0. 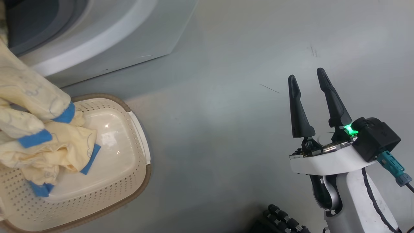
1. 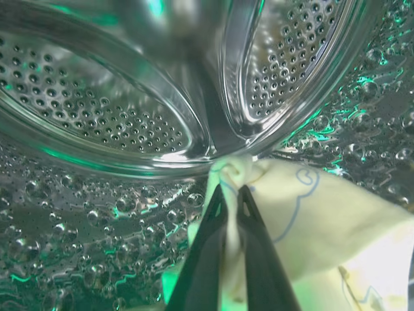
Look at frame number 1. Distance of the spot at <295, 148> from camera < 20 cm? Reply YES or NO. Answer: NO
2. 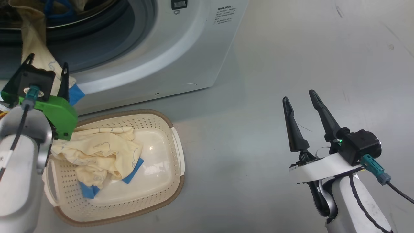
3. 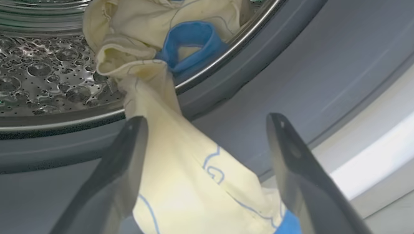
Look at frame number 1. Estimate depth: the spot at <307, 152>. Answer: It's about 27.9 cm away.
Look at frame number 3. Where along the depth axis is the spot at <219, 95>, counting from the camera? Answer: About 20.6 cm.
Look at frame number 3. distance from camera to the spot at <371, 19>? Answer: It's roughly 13.7 cm from the lens.
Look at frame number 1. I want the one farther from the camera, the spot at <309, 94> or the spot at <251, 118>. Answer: I'd go with the spot at <251, 118>.
